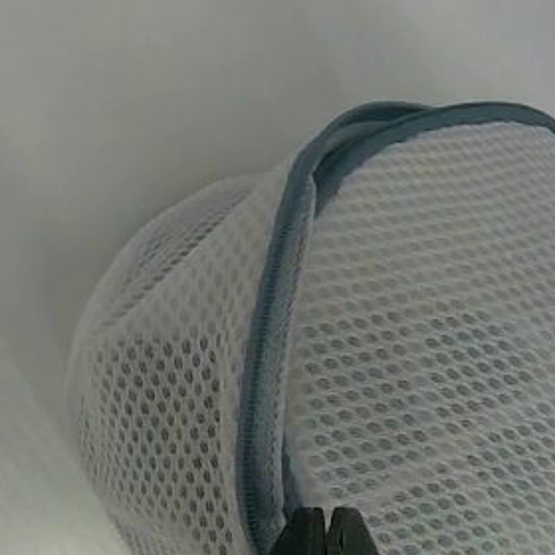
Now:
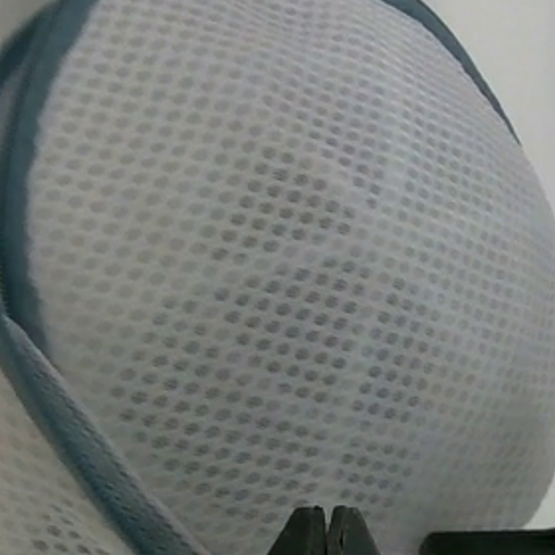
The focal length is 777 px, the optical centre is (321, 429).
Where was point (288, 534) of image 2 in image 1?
on the gripper
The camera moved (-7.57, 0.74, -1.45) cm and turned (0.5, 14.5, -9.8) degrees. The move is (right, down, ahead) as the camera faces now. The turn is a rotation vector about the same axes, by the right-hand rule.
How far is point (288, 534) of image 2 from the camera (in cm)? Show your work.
Match in image 1: it moves with the camera, so can't triangulate
Depth by eye: about 12.7 cm
